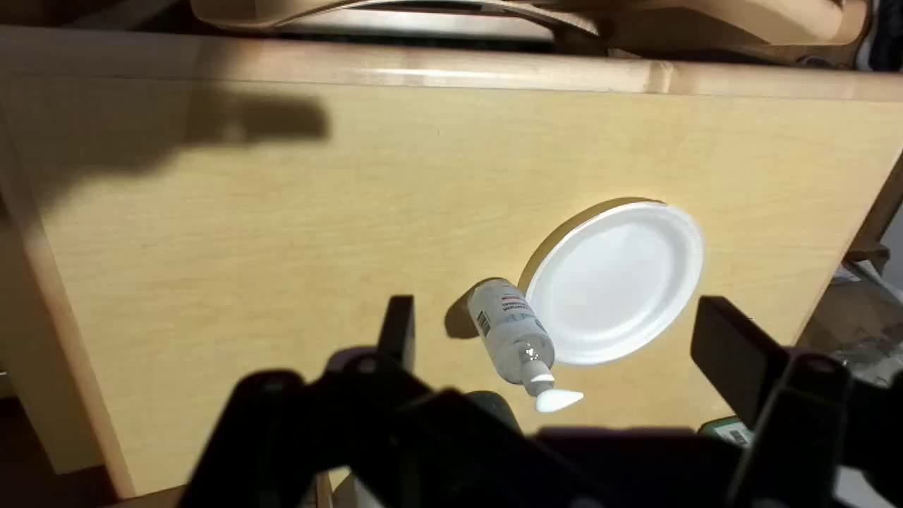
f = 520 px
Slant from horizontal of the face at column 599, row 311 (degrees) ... 3
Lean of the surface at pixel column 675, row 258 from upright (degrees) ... 70
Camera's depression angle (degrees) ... 54
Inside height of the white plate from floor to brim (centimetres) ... 1.5
